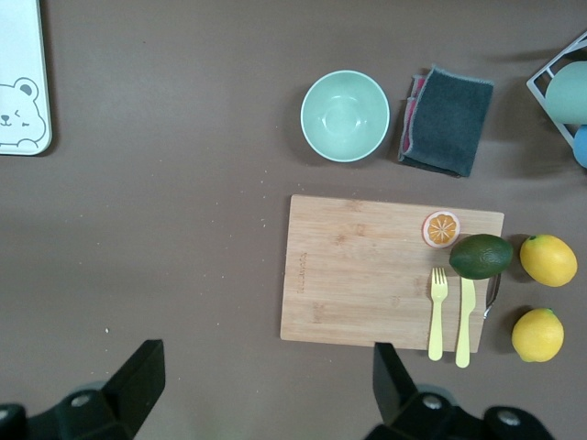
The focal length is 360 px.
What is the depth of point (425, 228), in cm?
54.2
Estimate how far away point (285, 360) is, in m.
0.60
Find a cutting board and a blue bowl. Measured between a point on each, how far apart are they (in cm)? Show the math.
Cutting board: pixel (359, 260), depth: about 55.4 cm
Blue bowl: pixel (345, 107), depth: about 51.2 cm
Gap across the image: about 22.8 cm
Depth gap = 55.4 - 51.2 = 4.2 cm
Straight-line distance = sqrt(gap across the image^2 + depth gap^2) = sqrt(22.8^2 + 4.2^2) = 23.2 cm
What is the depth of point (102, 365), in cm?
60.7
